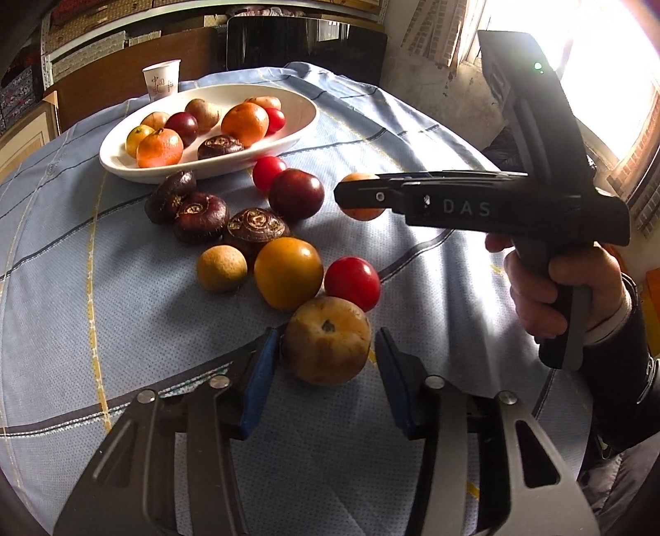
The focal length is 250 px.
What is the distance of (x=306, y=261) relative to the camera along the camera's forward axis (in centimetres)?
12.6

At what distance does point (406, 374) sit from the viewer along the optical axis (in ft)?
0.27

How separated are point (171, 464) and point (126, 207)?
0.21 meters

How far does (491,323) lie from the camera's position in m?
0.15

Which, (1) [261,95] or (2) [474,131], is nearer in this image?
(1) [261,95]

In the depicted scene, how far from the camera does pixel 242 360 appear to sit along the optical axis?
9.1 cm

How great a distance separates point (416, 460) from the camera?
9.9 cm

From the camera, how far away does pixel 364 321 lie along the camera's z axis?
0.12 metres

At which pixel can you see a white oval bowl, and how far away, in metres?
(295, 120), 0.261 metres

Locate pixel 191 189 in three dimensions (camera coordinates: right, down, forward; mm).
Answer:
(-92, -56, 150)

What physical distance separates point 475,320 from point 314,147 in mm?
235

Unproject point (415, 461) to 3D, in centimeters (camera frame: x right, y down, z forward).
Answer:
(4.6, 9.8, 9.8)

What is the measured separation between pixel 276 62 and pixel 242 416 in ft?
4.56

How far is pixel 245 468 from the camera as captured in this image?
0.288 ft

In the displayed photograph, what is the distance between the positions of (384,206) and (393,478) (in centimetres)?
14.9

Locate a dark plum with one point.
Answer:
[296,194]

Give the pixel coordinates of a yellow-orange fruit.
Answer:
[288,273]

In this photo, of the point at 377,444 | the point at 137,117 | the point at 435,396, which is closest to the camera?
the point at 435,396

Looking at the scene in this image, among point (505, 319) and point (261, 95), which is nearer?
point (505, 319)

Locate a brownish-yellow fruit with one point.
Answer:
(326,355)

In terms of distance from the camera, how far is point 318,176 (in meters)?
0.23
